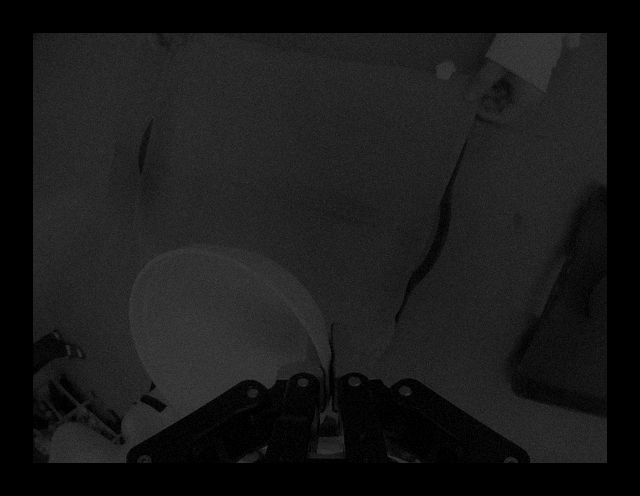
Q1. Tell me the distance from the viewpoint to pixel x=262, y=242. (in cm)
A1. about 43 centimetres

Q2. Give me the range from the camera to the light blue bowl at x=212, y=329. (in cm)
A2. about 18 centimetres

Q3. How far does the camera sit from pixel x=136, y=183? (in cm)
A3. about 49 centimetres

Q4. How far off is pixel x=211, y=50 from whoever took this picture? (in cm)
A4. about 39 centimetres

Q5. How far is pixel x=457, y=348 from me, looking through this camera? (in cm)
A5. about 37 centimetres

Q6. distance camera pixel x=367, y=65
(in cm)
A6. about 33 centimetres

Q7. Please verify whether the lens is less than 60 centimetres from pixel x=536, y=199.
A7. yes

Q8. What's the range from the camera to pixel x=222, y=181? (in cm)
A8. about 43 centimetres

